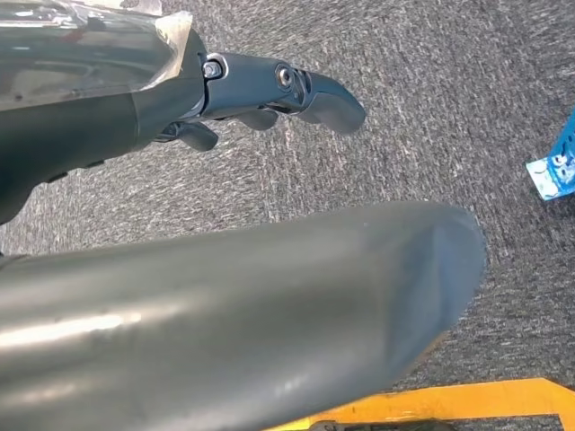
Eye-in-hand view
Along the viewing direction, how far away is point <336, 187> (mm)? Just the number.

574

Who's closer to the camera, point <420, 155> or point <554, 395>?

point <554, 395>

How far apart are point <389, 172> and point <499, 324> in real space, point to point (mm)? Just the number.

234

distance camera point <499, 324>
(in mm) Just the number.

466

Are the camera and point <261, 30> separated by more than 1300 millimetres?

No

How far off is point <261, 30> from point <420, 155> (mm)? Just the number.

370

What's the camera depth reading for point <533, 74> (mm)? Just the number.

532

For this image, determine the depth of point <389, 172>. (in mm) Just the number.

556

